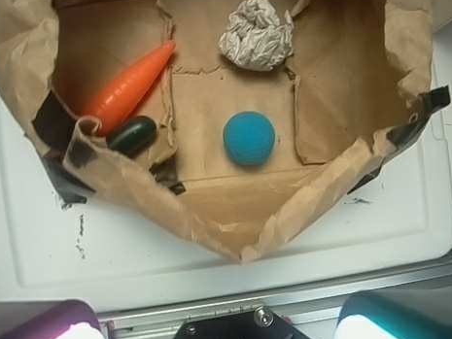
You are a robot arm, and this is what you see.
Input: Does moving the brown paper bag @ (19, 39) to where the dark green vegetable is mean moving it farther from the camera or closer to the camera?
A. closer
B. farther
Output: B.
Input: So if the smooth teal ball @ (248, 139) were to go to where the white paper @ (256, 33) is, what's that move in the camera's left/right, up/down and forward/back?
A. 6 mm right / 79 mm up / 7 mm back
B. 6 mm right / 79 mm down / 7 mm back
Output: A.
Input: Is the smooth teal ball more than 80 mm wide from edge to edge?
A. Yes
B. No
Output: B.
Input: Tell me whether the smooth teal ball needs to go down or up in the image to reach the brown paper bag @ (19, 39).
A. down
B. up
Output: B.
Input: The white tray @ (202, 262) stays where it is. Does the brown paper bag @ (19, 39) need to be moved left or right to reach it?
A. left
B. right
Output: B.
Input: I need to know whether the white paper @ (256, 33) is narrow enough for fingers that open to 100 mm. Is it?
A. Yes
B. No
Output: A.
